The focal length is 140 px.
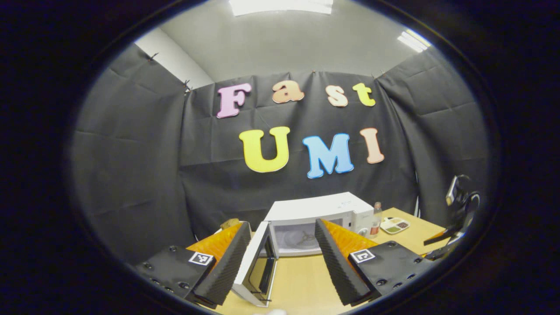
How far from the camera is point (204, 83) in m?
2.059

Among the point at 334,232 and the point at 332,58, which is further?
the point at 332,58

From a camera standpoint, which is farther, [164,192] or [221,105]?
[221,105]

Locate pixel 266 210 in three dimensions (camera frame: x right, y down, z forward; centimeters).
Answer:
(-8.8, 40.2, 90.6)

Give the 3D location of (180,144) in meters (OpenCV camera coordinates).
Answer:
(-0.762, -0.130, 0.879)

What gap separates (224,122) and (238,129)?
0.145 metres

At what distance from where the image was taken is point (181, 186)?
0.822 meters

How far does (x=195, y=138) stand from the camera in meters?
0.935

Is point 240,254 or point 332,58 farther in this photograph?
point 332,58

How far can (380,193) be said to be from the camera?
925mm

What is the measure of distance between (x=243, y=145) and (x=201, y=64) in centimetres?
259.7

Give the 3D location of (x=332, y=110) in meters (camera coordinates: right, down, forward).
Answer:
(0.444, -0.455, 1.044)

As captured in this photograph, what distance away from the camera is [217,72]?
2246 mm

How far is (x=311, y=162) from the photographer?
3.202 ft

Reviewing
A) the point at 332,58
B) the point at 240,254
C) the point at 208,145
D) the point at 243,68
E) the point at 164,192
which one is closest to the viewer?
the point at 240,254

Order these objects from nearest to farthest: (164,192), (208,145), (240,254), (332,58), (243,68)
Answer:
(240,254) < (164,192) < (208,145) < (332,58) < (243,68)

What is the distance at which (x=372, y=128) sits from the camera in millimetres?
1011

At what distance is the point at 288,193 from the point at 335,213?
0.491 metres

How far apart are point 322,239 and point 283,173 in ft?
2.825

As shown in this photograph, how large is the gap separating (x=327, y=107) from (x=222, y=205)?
1195 mm

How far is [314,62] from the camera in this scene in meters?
2.088

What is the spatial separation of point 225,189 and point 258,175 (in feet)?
0.868

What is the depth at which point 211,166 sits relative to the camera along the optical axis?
90.8 cm
